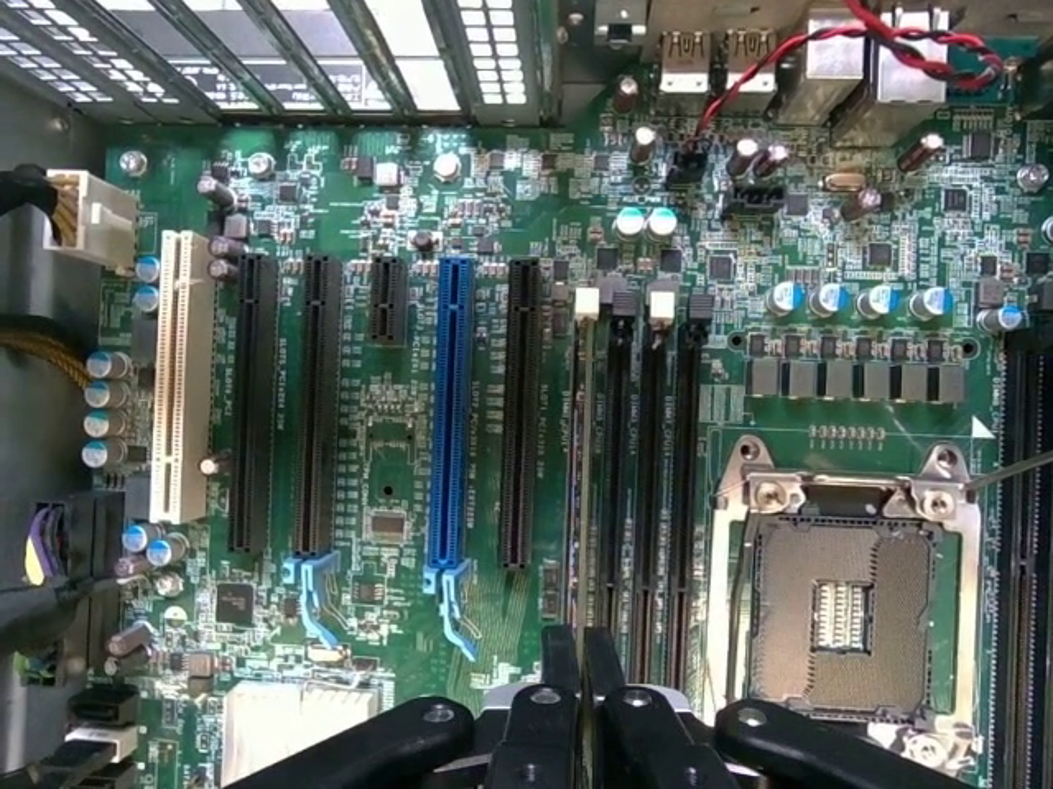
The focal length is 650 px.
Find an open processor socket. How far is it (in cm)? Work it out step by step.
Location: (848, 600)
Endpoints: (710, 598), (978, 610)
Apparent size = √((978 - 710)² + (610 - 598)²) = 268 px
Actual size ≈ 7.7 cm
Depth = focal length × actual size / apparent size = 650 × 7.7 / 268 = 18.7 cm
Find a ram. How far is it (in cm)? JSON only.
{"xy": [579, 479], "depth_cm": 19.4}
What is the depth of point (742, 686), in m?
0.19
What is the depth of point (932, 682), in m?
0.19
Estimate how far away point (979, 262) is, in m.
0.19
